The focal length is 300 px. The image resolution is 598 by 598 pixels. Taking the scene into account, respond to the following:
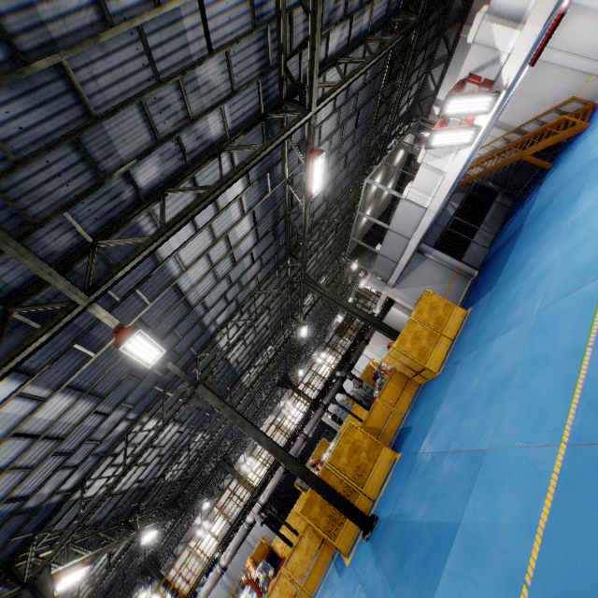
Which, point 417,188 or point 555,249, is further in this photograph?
point 417,188

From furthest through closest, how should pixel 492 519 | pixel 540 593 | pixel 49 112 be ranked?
pixel 492 519 > pixel 49 112 > pixel 540 593

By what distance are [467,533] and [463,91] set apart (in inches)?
445

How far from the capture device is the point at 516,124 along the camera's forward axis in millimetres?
18438

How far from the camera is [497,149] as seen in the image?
1781 centimetres

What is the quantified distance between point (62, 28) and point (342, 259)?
76.0 ft

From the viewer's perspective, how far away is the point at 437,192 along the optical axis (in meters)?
11.8

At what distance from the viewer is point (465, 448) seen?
741cm

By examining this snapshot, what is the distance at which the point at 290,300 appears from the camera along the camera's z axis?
19.8 metres

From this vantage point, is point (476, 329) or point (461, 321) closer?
point (476, 329)

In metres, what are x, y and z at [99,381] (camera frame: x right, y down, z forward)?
(-5.81, 2.41, 8.70)

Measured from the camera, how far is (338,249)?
80.6ft

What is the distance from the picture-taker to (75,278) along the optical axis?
254 inches

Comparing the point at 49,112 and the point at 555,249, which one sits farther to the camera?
the point at 555,249

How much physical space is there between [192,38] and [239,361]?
613 inches

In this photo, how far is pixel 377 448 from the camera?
40.9 feet

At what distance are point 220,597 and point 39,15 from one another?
1783 inches

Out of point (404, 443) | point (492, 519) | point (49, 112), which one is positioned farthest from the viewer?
point (404, 443)

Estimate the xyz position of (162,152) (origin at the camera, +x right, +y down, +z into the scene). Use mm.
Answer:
(-3013, -3219, 6582)

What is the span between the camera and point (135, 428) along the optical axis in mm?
12109

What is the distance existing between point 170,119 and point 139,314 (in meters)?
5.18

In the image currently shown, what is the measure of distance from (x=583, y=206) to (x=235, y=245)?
11.5m

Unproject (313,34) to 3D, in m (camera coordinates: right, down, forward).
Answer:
(0.34, -6.22, 7.02)
